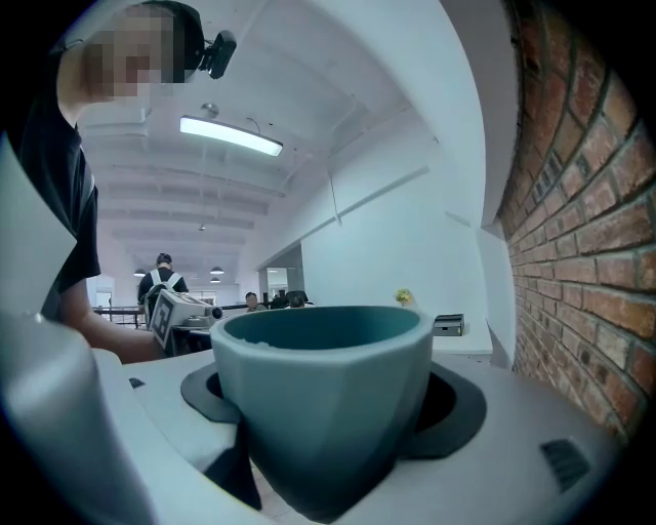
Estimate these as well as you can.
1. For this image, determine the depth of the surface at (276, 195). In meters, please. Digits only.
3.24
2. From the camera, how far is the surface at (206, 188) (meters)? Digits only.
2.82
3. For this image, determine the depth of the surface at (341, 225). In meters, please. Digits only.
2.07
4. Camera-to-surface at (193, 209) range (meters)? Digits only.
3.21
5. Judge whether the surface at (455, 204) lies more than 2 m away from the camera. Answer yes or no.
No.
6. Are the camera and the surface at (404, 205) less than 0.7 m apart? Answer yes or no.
No.
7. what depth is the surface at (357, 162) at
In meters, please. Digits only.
1.79
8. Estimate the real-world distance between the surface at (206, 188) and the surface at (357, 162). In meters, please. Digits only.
3.39
